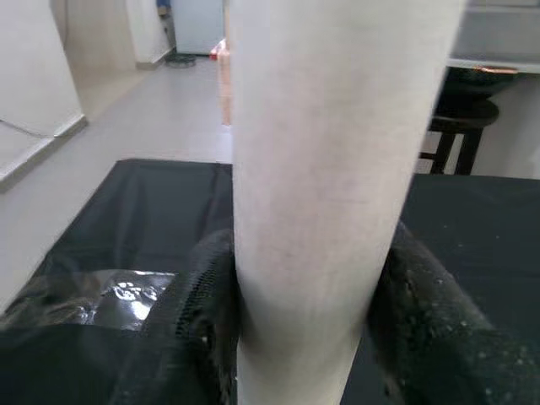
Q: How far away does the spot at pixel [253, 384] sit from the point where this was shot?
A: 8.6 cm or so.
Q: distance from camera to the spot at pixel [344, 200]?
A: Around 5.5 cm.
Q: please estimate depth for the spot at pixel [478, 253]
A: I'd say 39.1 cm.
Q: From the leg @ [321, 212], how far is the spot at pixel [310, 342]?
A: About 3.3 cm, straight-line.
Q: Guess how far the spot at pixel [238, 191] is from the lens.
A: 6.4 cm or so.
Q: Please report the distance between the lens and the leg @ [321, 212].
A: Close to 5.6 cm.
